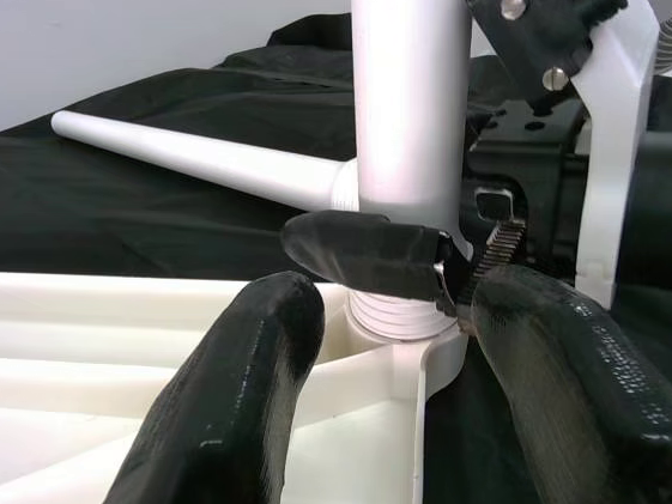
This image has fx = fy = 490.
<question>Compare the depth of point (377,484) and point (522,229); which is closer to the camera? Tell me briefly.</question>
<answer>From the camera's viewpoint, the closer of point (377,484) and point (522,229) is point (522,229).</answer>
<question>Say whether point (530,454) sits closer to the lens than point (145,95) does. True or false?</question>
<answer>true</answer>
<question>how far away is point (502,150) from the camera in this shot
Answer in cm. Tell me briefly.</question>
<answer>Point (502,150) is at a depth of 13.8cm.</answer>
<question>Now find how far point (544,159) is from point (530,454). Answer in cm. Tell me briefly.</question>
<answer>Going straight from point (530,454) to point (544,159) covers 8.3cm.</answer>
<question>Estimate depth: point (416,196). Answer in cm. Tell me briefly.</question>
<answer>The range from the camera to point (416,196) is 14.0cm.</answer>
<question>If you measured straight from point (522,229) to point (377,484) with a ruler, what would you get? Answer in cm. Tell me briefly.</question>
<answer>The distance separating point (522,229) and point (377,484) is roughly 9.7cm.</answer>
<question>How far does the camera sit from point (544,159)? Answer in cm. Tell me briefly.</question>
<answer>Looking through the camera, point (544,159) is about 13.0cm away.</answer>
